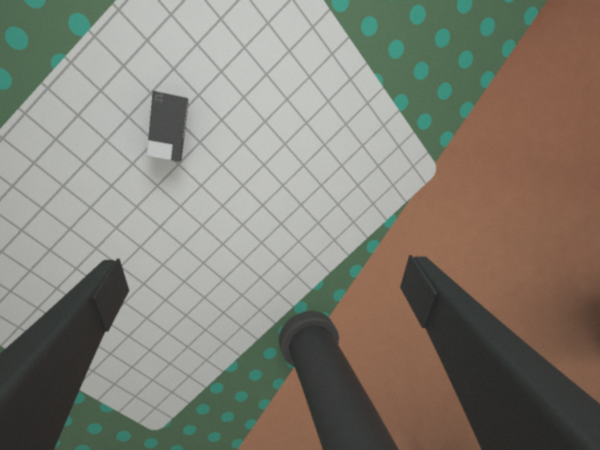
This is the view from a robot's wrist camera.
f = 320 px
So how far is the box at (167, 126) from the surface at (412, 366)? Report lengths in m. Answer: 1.96 m
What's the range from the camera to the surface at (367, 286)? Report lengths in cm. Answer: 163 cm
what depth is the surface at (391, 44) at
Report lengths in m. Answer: 0.40 m
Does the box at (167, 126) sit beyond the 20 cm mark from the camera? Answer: yes
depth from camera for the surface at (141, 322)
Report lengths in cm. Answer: 41 cm
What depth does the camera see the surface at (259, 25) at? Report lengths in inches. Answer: 14 in
